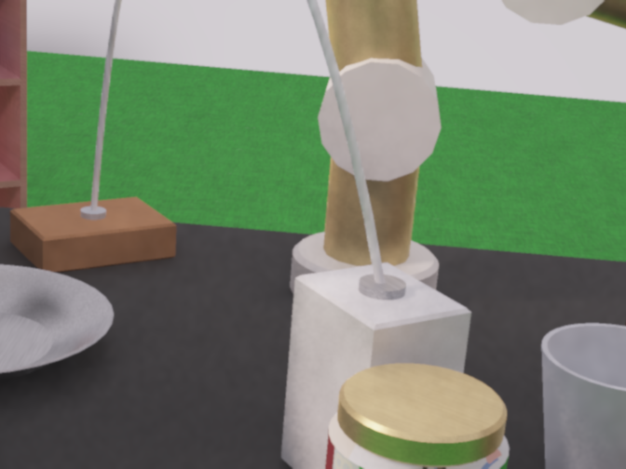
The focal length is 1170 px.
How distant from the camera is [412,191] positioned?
0.867 meters

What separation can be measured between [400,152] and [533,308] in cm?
18.1

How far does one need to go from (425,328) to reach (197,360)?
235 mm

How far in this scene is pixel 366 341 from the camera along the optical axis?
574mm

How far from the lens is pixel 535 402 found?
2.480 feet

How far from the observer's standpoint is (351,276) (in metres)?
0.628

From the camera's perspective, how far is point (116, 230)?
920 mm

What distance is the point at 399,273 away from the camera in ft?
2.097

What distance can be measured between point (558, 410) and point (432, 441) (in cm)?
15.4

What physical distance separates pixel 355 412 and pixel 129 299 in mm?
385

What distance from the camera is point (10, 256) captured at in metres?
0.930

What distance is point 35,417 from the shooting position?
2.250ft

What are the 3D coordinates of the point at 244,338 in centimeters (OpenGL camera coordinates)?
(-4.8, -7.2, -81.6)

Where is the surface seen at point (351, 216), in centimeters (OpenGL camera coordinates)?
(2.8, 1.3, -86.1)

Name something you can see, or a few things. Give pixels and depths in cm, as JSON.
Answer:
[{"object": "plate", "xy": [16, 321], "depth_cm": 80.3}, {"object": "jar", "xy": [416, 421], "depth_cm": 51.0}]
